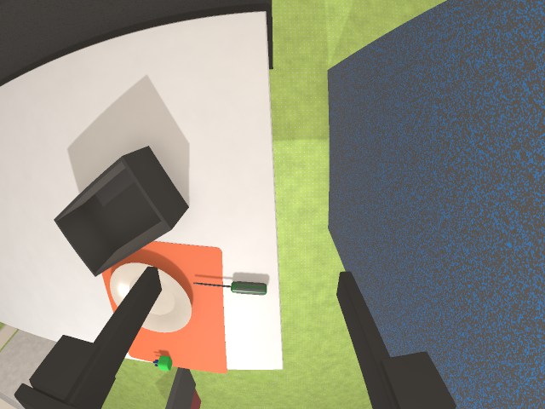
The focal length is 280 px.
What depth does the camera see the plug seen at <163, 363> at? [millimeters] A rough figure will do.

It's about 553 mm away.

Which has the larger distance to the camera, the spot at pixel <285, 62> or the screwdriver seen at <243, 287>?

the spot at pixel <285, 62>

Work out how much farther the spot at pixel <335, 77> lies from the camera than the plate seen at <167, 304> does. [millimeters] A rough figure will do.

453 mm.

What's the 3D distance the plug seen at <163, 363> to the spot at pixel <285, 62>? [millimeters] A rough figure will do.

About 1175 mm, straight-line.

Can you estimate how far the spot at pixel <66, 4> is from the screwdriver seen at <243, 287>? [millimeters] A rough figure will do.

Looks like 517 mm.

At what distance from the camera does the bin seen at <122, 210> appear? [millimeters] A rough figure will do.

The camera is 442 mm from the bin seen at <122, 210>.

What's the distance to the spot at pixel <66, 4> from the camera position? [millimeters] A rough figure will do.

Around 206 mm.

